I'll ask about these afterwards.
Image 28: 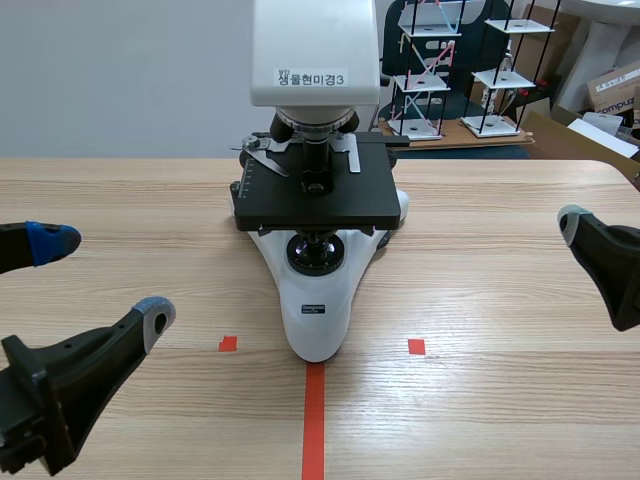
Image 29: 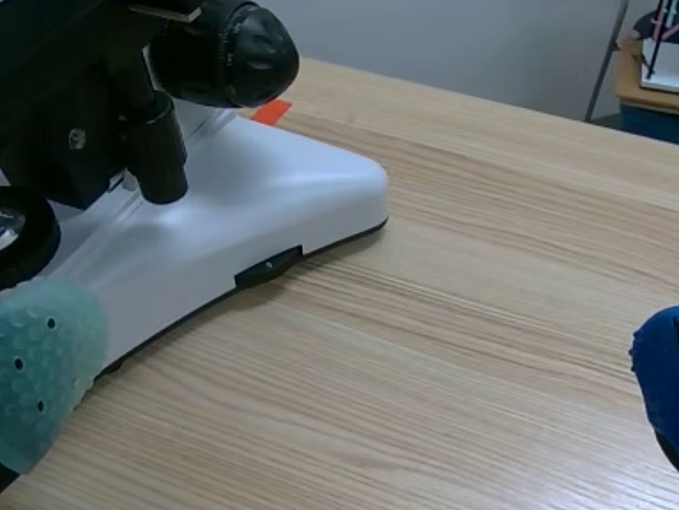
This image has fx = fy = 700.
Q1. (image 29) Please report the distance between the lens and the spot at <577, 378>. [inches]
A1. 14.0 inches

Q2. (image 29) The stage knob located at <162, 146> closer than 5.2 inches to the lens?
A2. no

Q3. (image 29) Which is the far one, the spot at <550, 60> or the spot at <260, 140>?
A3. the spot at <550, 60>

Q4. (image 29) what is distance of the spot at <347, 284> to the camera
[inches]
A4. 16.3 inches

